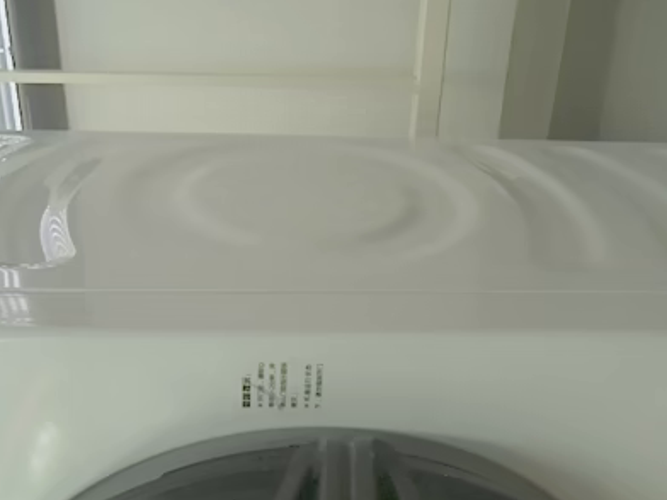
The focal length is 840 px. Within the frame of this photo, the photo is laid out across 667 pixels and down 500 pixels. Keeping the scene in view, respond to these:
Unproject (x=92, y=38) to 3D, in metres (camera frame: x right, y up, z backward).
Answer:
(-0.384, 0.329, -1.385)

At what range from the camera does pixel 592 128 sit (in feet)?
4.194

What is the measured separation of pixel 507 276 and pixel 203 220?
8.83 inches

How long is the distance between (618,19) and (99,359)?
100.3cm

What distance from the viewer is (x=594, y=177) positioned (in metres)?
0.779

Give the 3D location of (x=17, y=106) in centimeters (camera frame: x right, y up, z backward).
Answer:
(-52.0, 23.1, -141.5)

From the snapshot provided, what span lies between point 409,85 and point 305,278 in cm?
95.7

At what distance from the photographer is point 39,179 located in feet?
2.251

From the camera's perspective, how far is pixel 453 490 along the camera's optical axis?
46.4cm

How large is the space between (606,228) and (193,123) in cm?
88.5

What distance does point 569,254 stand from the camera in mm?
596

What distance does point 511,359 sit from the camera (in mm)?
479

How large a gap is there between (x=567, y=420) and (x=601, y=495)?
6.4 centimetres

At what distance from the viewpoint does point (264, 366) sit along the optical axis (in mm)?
468

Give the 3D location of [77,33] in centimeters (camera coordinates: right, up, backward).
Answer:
(-40.7, 33.6, -138.3)

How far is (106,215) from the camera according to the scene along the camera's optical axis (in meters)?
0.625

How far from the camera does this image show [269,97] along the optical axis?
1.432 meters
